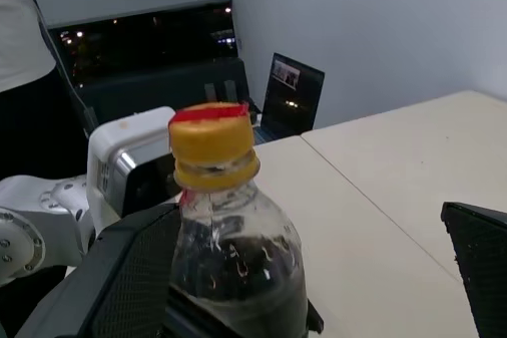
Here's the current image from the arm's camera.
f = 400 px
**Question:** the yellow cap at (211,134) how wide
**Answer:** 1.1 inches

**Question:** Give an estimate of the distance between the bottle at (238,268) and the yellow cap at (211,134).
**Answer:** 2.0 inches

